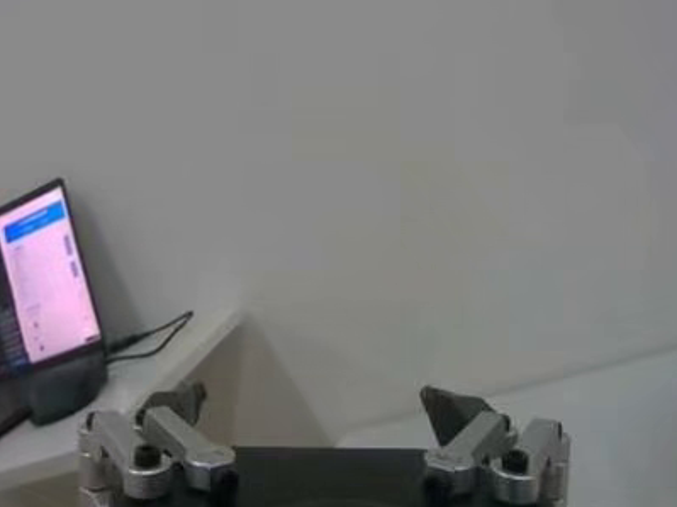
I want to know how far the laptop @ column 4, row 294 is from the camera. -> 76.2 cm
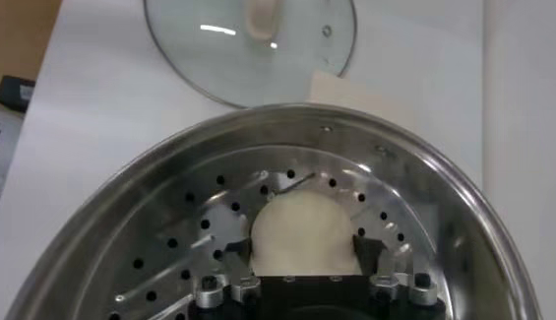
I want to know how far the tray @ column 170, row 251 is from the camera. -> 22.8 cm
